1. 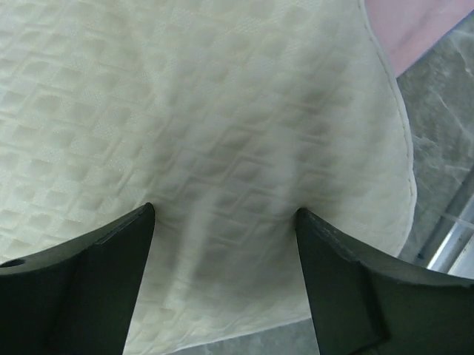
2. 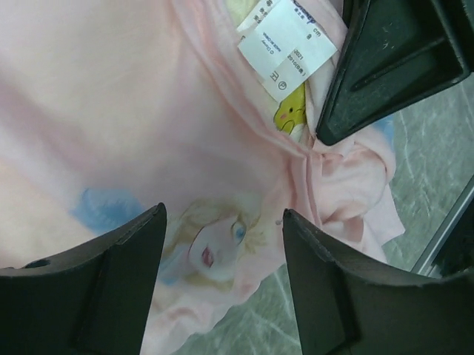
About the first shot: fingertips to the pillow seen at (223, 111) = 5.2 centimetres
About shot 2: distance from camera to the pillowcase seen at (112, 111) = 16.8 centimetres
